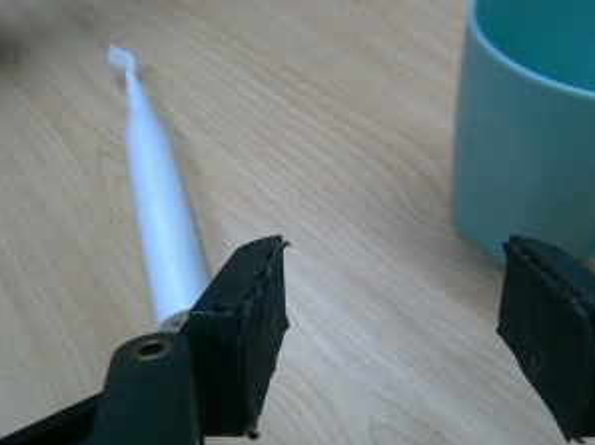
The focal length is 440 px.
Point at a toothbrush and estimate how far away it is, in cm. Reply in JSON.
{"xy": [176, 270], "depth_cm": 18.7}
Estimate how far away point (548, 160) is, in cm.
14.1
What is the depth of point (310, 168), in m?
0.246
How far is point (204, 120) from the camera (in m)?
0.275
